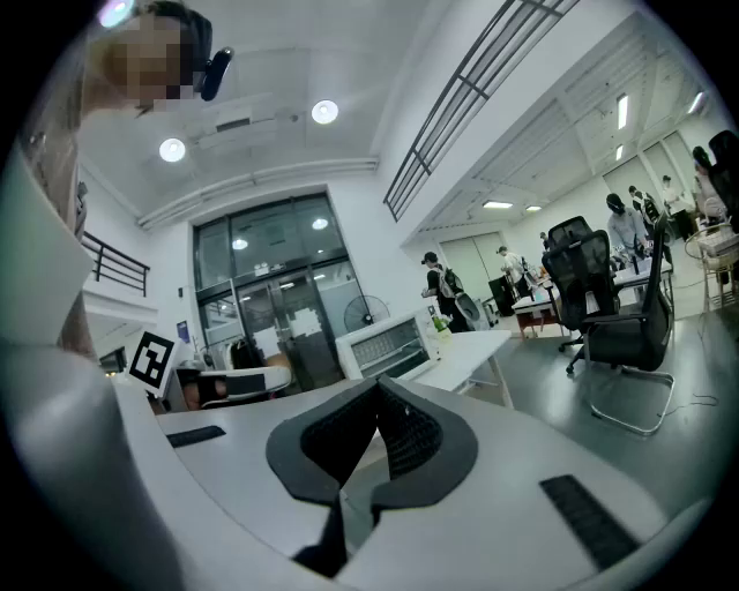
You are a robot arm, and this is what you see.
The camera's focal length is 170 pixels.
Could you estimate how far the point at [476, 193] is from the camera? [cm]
About 278 cm

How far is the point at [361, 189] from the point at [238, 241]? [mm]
About 3137 mm

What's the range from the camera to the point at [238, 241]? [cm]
About 312 cm

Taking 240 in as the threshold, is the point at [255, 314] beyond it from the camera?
No

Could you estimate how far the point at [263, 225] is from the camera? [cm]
About 337 cm

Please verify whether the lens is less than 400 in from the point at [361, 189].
Yes

